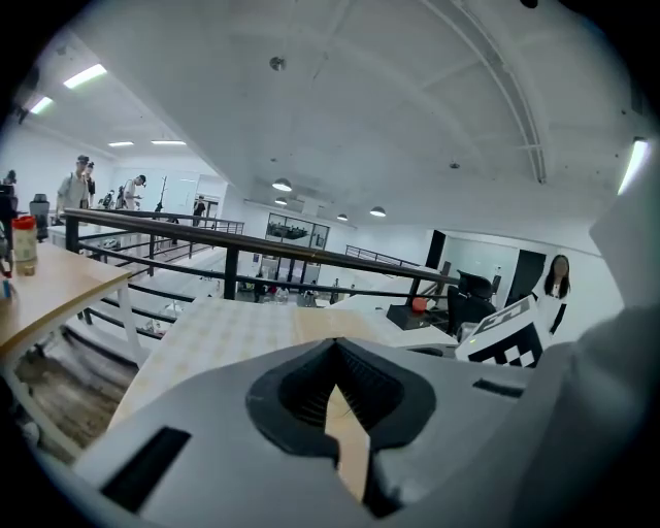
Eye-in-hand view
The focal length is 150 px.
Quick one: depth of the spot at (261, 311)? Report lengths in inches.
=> 23.0 inches.
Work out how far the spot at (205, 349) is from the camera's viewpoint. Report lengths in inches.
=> 12.3 inches.
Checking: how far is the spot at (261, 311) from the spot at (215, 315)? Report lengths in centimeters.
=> 17.8 centimeters.
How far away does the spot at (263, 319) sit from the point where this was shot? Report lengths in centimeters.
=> 54.1 centimeters.
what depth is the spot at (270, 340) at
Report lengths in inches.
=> 17.3 inches.
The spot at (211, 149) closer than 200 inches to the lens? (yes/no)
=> Yes.
